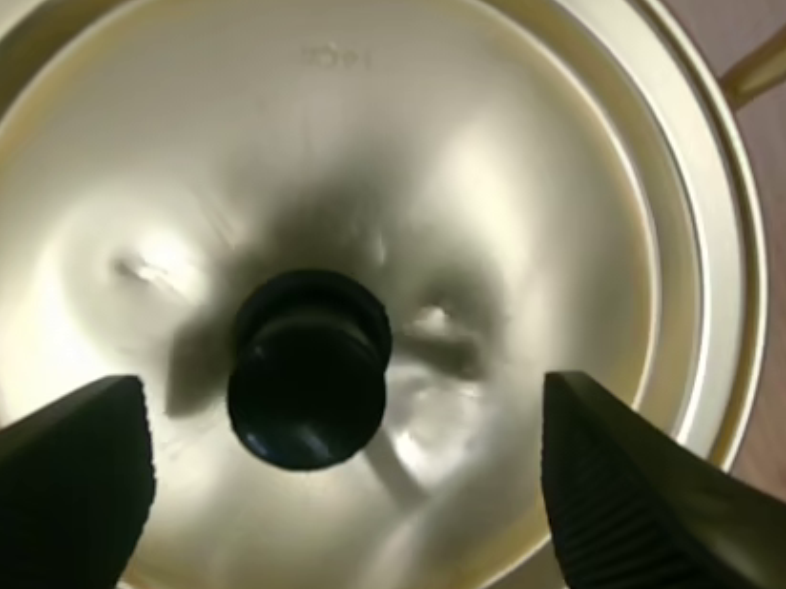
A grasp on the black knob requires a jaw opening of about two centimetres.
